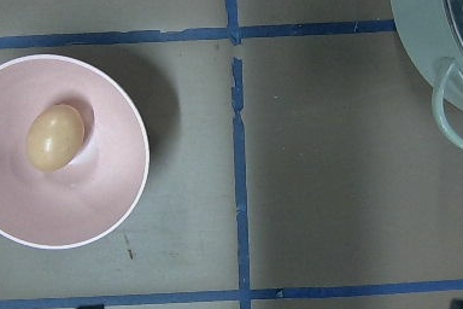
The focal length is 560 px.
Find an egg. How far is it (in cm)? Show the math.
Position in the image: (56, 132)
Edges: (30, 162), (79, 113)
Size in pixels = √((79 - 30)² + (162 - 113)²) = 69 px
Actual size ≈ 5.4 cm
Depth = focal length · actual size / size in pixels = 560 · 5.4 / 69 = 43.8 cm
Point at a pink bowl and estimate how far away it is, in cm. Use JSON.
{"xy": [70, 205], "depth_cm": 47.2}
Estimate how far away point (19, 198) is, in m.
0.461
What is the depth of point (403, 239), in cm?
50.4
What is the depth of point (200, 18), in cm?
47.2
